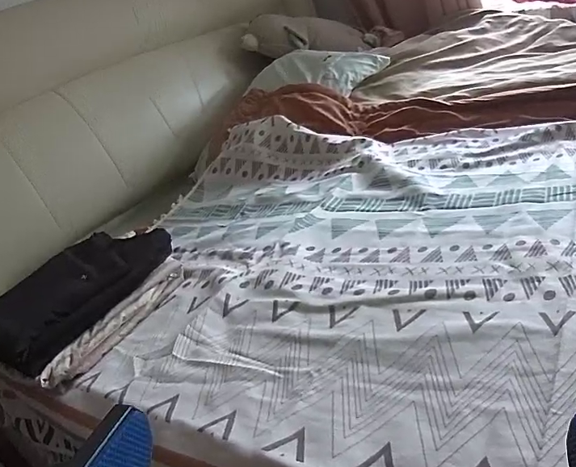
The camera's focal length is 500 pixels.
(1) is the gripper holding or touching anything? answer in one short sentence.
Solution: no, the gripper isn't holding anything.
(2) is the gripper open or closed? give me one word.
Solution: open
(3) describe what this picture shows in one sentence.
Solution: a bed with a cream padded headboard, covered with a white, grey and teal geometric patterned spread, with pillows and brown bedding towards the back and a small pile of folded fabric, black on top, at the left.
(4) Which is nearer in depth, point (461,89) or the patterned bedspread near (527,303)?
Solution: The patterned bedspread near (527,303)
